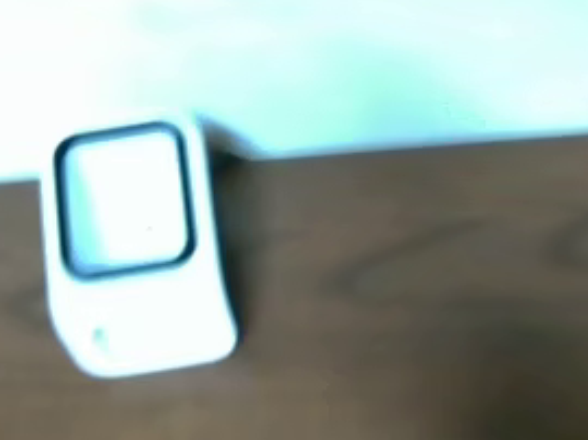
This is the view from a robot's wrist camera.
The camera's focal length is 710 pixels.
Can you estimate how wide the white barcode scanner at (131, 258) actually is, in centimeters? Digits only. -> 9.0
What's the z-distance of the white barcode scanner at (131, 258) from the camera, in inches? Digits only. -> 14.3
